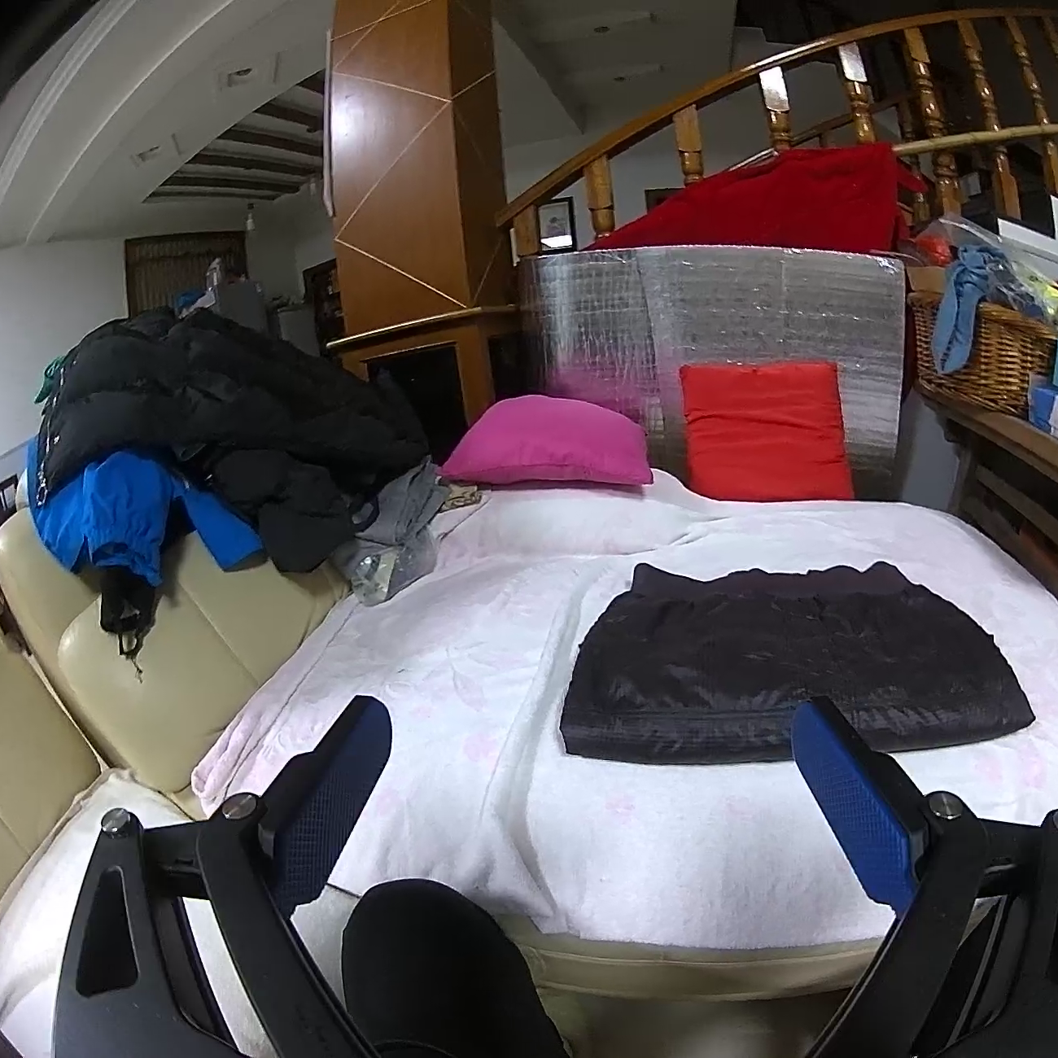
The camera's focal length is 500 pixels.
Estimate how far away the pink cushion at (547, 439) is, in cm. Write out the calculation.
Actual size ≈ 36.7 cm
Edges: (462, 439), (645, 440)
Apparent size = √((645 - 462)² + (440 - 439)²) = 183 px
Distance = focal length · actual size / apparent size = 500 · 36.7 / 183 = 100.3 cm
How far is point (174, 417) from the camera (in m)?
0.504
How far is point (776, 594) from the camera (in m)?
0.602
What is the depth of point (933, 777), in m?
0.375
